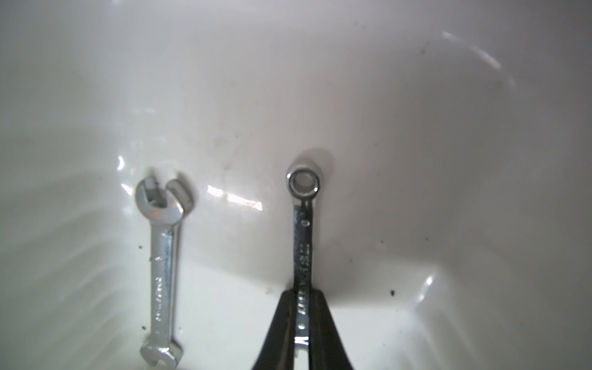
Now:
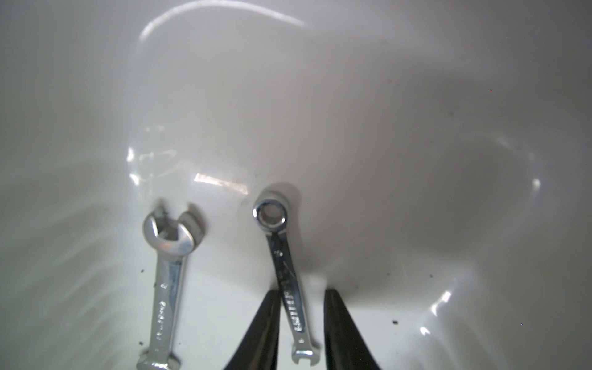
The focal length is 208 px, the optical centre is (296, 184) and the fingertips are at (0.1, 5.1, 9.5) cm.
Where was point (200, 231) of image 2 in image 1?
[189, 200]
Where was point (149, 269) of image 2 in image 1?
[144, 244]
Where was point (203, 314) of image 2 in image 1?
[200, 294]
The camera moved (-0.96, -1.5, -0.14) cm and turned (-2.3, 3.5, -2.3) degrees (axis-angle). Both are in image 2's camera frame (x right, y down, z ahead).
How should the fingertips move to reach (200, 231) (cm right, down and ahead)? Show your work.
Match in image 1: (189, 200)
Lens distortion: small
With the camera's turn undone = (189, 200) rotated by (2.3, -3.5, 2.3) degrees = (172, 187)
Parallax in y = 187 − 231 = -44 px
Pixels from centre = 187 − 184 = 3 px
Depth = (focal length × move down − pixels from centre × move ahead) / parallax = (208 × (-1.5) − 3 × (-0.14)) / (-44) = (-312 − (-0.42)) / (-44) = -311.58 / (-44) = 7.1 cm
Right of the camera = (x − centre x) × depth / focal length = (200 − 296) × 7.1 / 208 = -3.3 cm
Down from the camera = (y − centre y) × depth / focal length = (231 − 184) × 7.1 / 208 = 1.6 cm
From the fingertips = (right, down, depth) − fingertips = (-3.3, 1.6, 7.1) − (0.1, 5.1, 9.5) = (-3.4, -3.5, -2.4) cm
Between the fingers? no
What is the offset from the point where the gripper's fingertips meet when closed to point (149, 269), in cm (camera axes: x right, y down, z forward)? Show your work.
Match in image 1: (144, 244)
Lens distortion: small
With the camera's turn undone = (144, 244) rotated by (2.3, -3.5, 2.3) degrees = (123, 231)
Parallax in y = 231 − 269 = -38 px
Pixels from centre = 231 − 184 = 47 px
Depth = (focal length × move down − pixels from centre × move ahead) / parallax = (208 × (-1.5) − 47 × (-0.14)) / (-38) = (-312 − (-6.58)) / (-38) = -305.42 / (-38) = 8.0 cm
Right of the camera ≈ -5.7 cm
Down from the camera ≈ 3.1 cm
From the fingertips = (right, down, depth) − fingertips = (-5.7, 3.1, 8.0) − (0.1, 5.1, 9.5) = (-5.8, -2.0, -1.5) cm
Between the fingers? no
